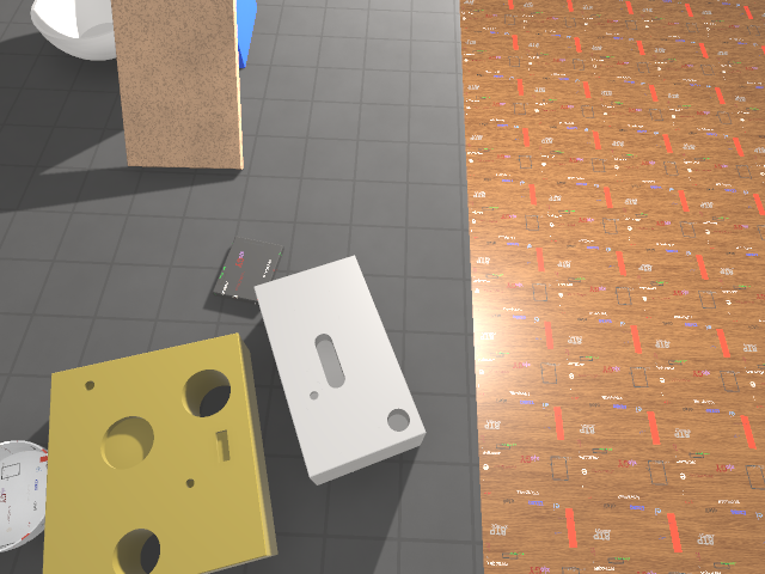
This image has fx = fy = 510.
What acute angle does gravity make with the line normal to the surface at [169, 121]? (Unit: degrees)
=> 42°
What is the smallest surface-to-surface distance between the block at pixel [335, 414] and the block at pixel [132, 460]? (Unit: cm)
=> 2.1 centimetres
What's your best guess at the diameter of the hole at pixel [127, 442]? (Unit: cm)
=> 3.4 centimetres
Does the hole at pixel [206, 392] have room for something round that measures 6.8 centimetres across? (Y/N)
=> N
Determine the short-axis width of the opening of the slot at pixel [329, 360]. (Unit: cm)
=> 1.2 centimetres
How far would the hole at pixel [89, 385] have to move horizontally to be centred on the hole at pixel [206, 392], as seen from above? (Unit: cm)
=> 8.1 centimetres
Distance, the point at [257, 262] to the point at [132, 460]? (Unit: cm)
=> 17.9 centimetres
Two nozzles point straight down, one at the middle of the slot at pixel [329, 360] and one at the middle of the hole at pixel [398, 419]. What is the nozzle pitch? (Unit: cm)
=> 6.3 centimetres
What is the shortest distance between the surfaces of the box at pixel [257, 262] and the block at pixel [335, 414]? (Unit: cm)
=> 0.6 centimetres
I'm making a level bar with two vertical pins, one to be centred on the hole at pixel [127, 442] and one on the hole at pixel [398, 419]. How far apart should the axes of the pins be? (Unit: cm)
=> 17.9 centimetres
